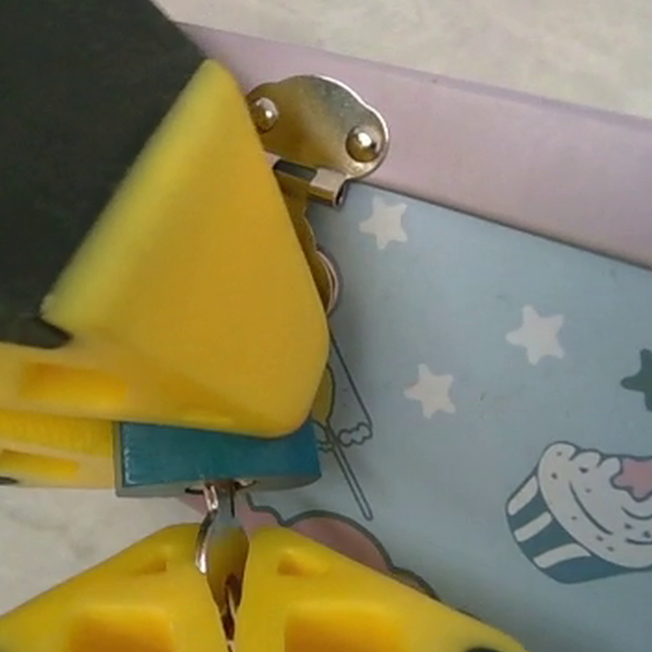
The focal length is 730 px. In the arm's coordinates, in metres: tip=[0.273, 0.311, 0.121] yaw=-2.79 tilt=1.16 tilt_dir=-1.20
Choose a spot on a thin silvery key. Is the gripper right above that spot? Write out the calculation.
Thin silvery key: pixel (226, 543)
Spot straight below the gripper: (232, 571)
Gap right in the picture ≈ 0.000 m
Gap up in the picture ≈ -0.001 m
Picture right, in the arm's axes = (cos(yaw), sin(yaw)) = (cos(-2.79), sin(-2.79)) = (-0.939, -0.344)
Picture up, in the arm's axes = (-sin(yaw), cos(yaw)) = (0.344, -0.939)
Move = gap right * picture right + gap up * picture up = 0.000 * (-0.939, -0.344) + (-0.001) * (0.344, -0.939) = (0.000, 0.001) m
Target = tip + move = (0.273, 0.311) + (0.000, 0.001) = (0.273, 0.312) m
Length of the move = sqrt(0.000^2 + 0.001^2) = 0.001 m
Lined up (within 0.02 m)? 0.001 < 0.02, so yes
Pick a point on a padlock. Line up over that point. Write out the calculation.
Padlock: pixel (215, 458)
Spot straight below the gripper: (232, 571)
Gap right in the picture ≈ -0.001 m
Gap up in the picture ≈ 0.006 m
Picture right, in the arm's axes = (cos(yaw), sin(yaw)) = (cos(-2.79), sin(-2.79)) = (-0.939, -0.344)
Picture up, in the arm's axes = (-sin(yaw), cos(yaw)) = (0.344, -0.939)
Move = gap right * picture right + gap up * picture up = -0.001 * (-0.939, -0.344) + 0.006 * (0.344, -0.939) = (0.003, -0.005) m
Target = tip + move = (0.273, 0.311) + (0.003, -0.005) = (0.276, 0.306) m
Length of the move = sqrt(0.003^2 + (-0.005)^2) = 0.006 m
Already lined up (within 0.02 m)? 0.006 < 0.02, so yes
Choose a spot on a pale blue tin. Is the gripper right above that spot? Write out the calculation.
Pale blue tin: pixel (562, 388)
Spot straight below the gripper: (232, 571)
Gap right in the picture ≈ 0.041 m
Gap up in the picture ≈ 0.014 m
Picture right, in the arm's axes = (cos(yaw), sin(yaw)) = (cos(-2.79), sin(-2.79)) = (-0.939, -0.344)
Picture up, in the arm's axes = (-sin(yaw), cos(yaw)) = (0.344, -0.939)
Move = gap right * picture right + gap up * picture up = 0.041 * (-0.939, -0.344) + 0.014 * (0.344, -0.939) = (-0.034, -0.027) m
Target = tip + move = (0.273, 0.311) + (-0.034, -0.027) = (0.239, 0.284) m
Length of the move = sqrt((-0.034)^2 + (-0.027)^2) = 0.043 m
Lined up (within 0.02 m)? 0.043 >= 0.02, so no
